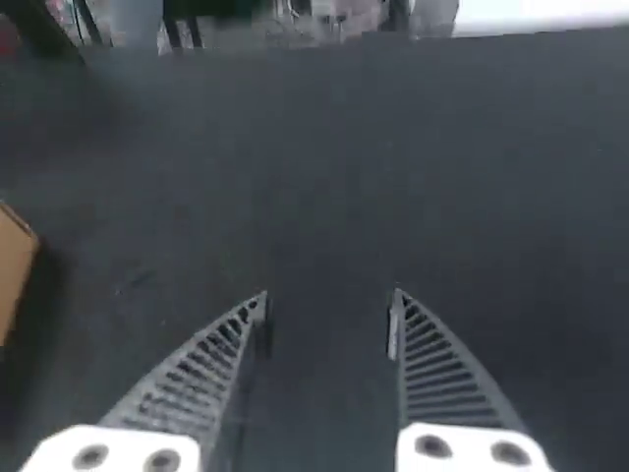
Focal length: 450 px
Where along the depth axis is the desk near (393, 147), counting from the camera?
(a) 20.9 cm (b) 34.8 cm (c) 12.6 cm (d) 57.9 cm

b

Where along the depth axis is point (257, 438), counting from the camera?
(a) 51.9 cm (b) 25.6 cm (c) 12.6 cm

b

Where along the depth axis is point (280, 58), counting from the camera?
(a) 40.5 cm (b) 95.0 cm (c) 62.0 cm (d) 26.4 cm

a

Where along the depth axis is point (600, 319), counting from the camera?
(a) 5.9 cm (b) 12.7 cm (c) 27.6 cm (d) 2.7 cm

c

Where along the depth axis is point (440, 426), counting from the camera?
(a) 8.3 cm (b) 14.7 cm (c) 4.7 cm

a

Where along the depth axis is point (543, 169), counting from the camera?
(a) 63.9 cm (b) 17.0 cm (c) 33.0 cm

c

